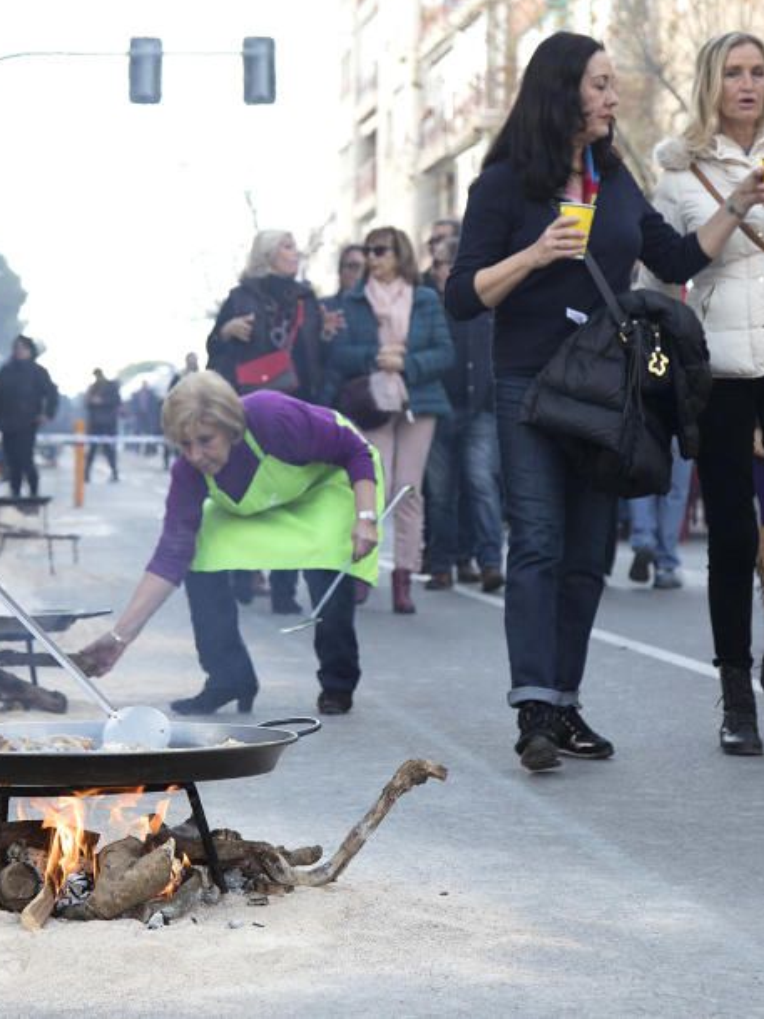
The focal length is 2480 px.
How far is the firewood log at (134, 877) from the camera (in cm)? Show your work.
Edges: (88, 912), (172, 839)
Real size ≈ 21.1 cm
Size in pixels = √((172 - 88)² + (912 - 839)²) = 111 px
Depth = focal length × real size / size in pixels = 2480 × 21.1 / 111 = 471.4 cm
